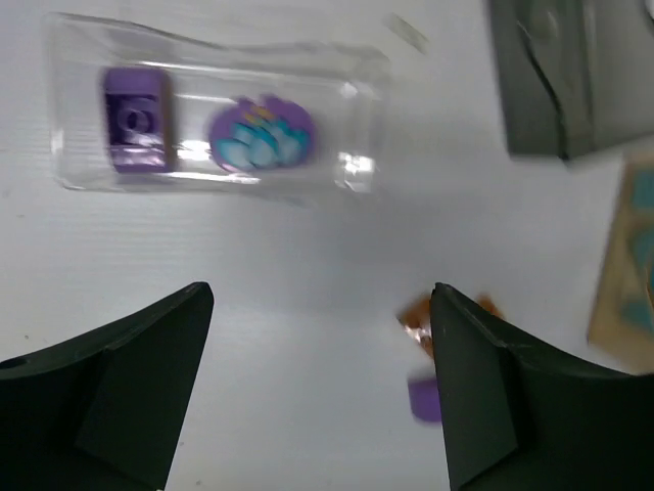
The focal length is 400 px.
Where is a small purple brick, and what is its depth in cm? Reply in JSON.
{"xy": [137, 92], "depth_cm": 22.8}
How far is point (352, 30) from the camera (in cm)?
25.5
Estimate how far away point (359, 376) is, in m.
0.310
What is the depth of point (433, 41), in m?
0.263
